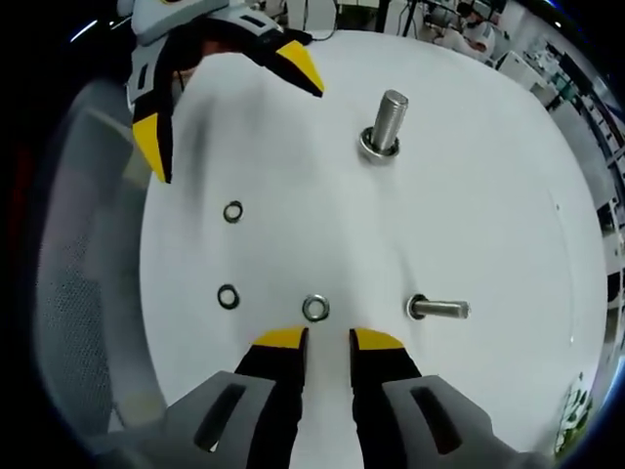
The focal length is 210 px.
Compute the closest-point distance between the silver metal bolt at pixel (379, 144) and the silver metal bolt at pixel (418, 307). 4.1 inches.
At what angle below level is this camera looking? 73°.
